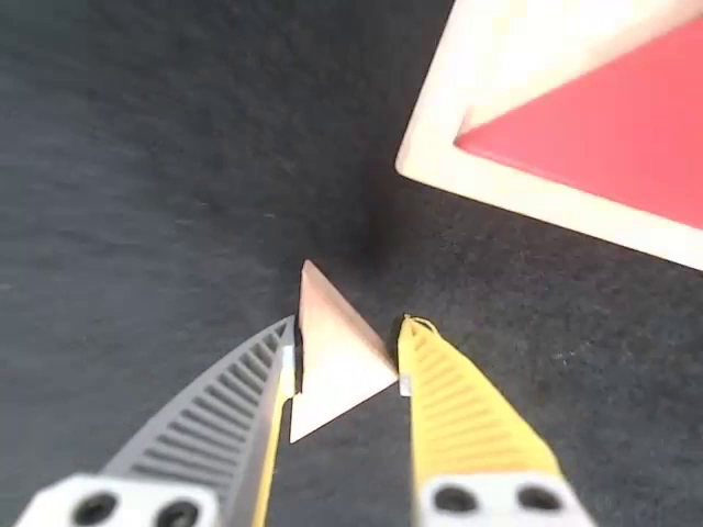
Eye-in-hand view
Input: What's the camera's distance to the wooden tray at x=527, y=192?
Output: 11.8 centimeters
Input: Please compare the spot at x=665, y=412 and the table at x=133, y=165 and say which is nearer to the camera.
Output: the table at x=133, y=165
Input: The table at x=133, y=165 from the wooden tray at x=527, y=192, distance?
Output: 9.5 centimeters
